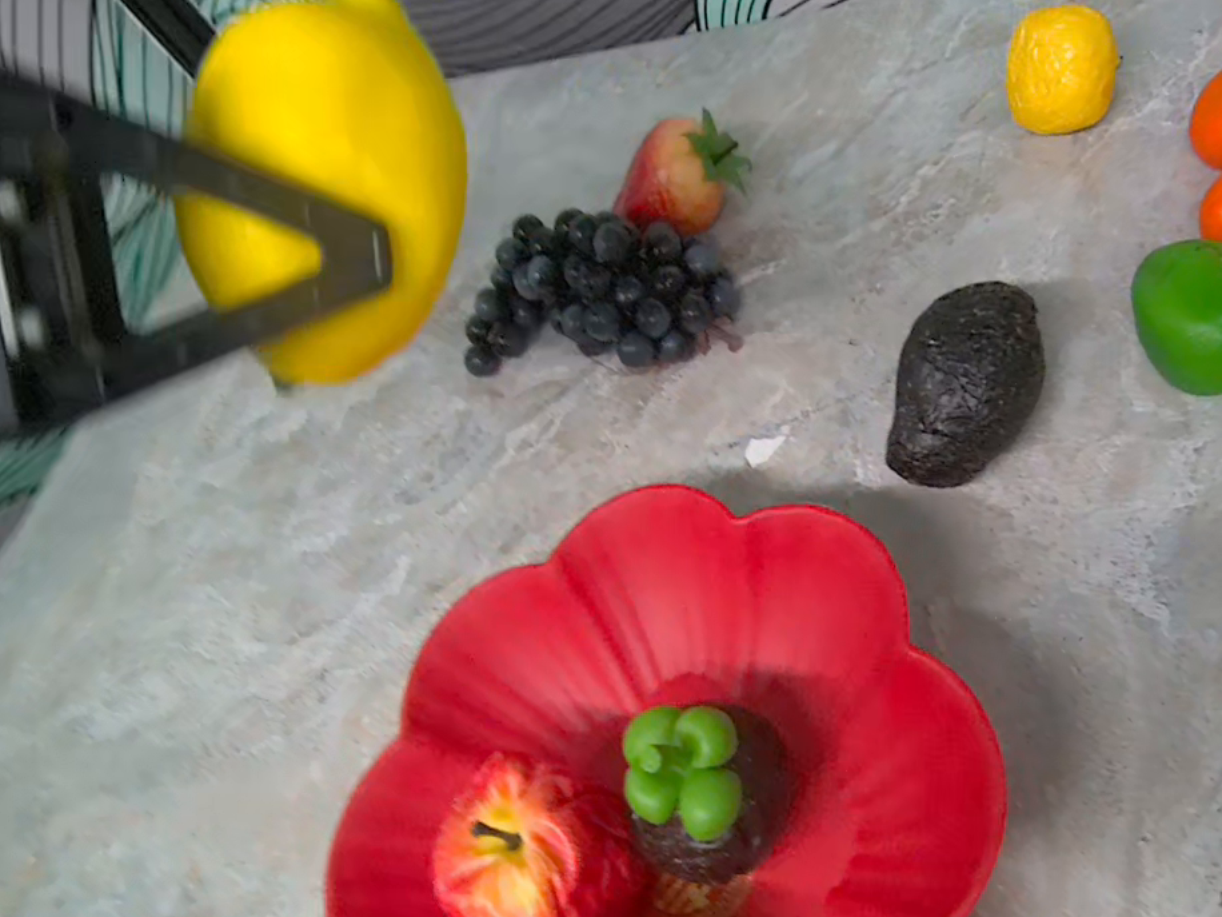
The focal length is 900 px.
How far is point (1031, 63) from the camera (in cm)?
42.2
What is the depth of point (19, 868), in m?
0.479
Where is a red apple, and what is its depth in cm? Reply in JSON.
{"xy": [536, 861], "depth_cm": 29.7}
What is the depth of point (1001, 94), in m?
0.480
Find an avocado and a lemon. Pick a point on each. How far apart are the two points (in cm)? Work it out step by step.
Avocado: at (971, 366), depth ≈ 34.6 cm
Lemon: at (1061, 76), depth ≈ 41.8 cm
Gap across the image ≈ 15.0 cm
Depth gap = 41.8 - 34.6 = 7.2 cm
Straight-line distance = sqrt(gap across the image^2 + depth gap^2) = sqrt(15.0^2 + 7.2^2) = 16.6 cm
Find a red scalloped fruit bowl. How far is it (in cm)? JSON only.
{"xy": [678, 605], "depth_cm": 38.1}
